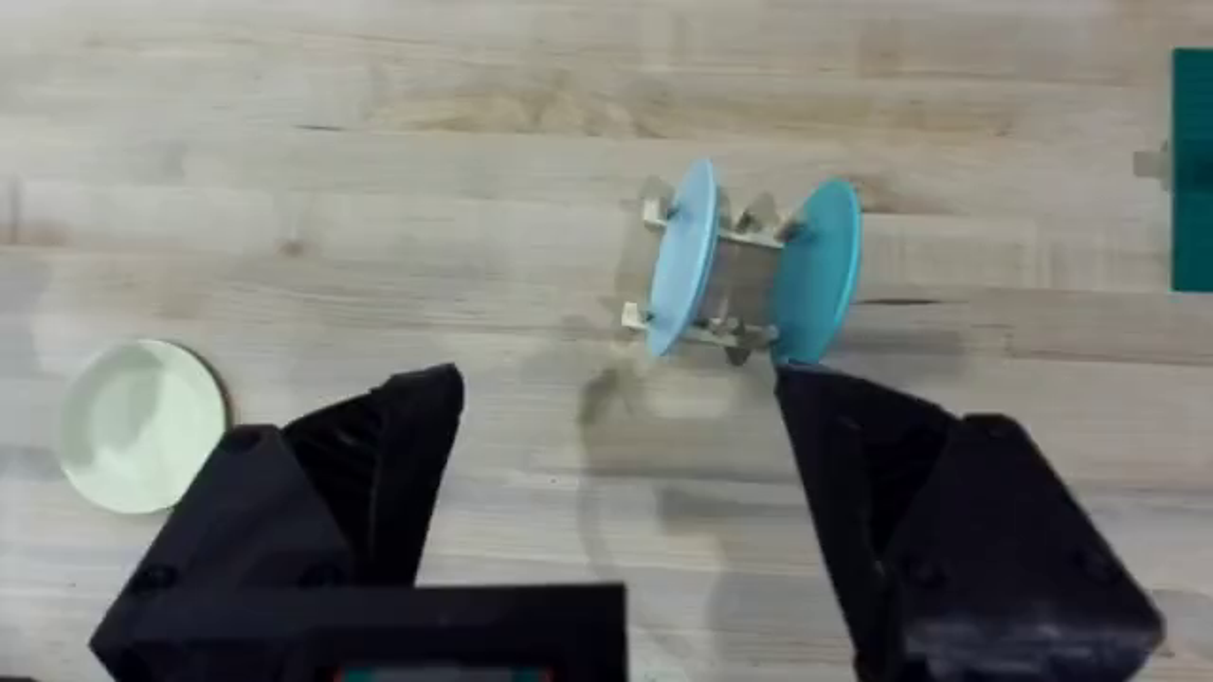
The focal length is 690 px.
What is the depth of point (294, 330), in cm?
46.8
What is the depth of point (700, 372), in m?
0.455
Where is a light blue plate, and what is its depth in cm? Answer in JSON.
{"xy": [692, 245], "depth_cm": 36.5}
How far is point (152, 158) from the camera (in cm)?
48.0
